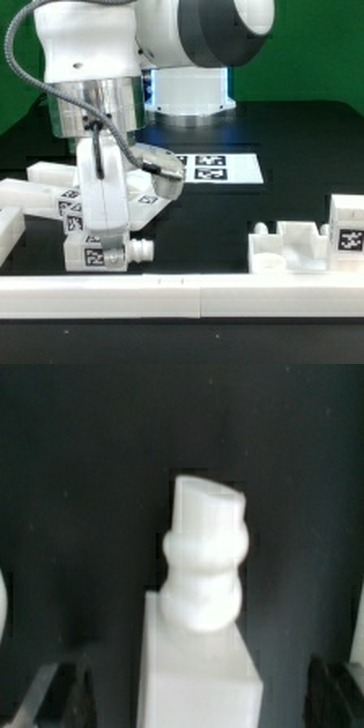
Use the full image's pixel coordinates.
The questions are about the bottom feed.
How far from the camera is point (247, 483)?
0.303 feet

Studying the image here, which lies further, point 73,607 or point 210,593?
point 73,607

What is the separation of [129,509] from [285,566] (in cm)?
6.0

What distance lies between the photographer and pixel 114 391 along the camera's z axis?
0.268ft

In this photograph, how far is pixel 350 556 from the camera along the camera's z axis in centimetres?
10.3

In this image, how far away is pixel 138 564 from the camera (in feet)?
0.30

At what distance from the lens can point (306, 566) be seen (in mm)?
101

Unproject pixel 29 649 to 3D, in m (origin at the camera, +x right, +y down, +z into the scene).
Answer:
(-0.054, 0.021, 0.091)

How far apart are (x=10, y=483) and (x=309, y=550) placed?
0.11 meters

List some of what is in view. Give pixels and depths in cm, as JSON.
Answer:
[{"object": "rounded peg", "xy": [202, 575], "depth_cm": 6.7}]

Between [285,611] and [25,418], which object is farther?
[285,611]

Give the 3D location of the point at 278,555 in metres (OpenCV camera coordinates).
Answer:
(0.036, 0.003, 0.099)

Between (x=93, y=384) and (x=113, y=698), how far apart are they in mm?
64

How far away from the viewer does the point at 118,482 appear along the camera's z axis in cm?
8.6

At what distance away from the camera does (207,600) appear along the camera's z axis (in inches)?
2.62

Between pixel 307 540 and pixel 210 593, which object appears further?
pixel 307 540

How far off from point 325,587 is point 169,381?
0.249ft

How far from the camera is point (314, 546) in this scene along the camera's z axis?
10.0 centimetres
